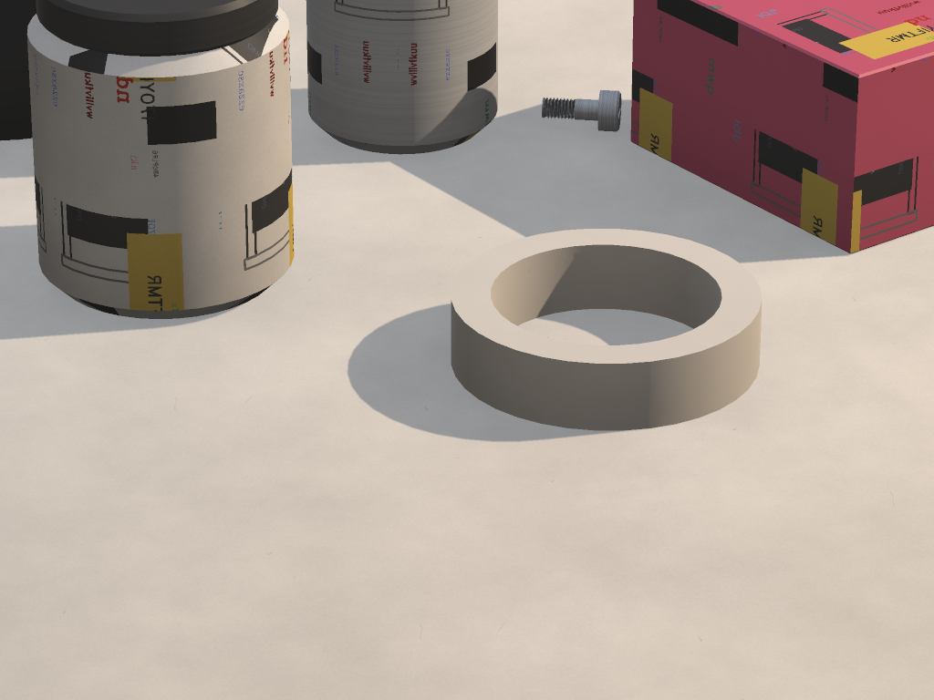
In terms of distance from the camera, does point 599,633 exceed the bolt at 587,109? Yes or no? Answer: No
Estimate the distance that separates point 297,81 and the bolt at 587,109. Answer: It's about 12 cm.
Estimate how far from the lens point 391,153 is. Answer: Depth: 148 cm.
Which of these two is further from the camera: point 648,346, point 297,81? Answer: Point 297,81 lies farther out.
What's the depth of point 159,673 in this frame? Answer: Roughly 116 cm from the viewpoint.
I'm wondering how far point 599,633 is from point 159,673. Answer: Best guess: 13 cm.
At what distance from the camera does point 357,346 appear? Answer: Approximately 134 cm.
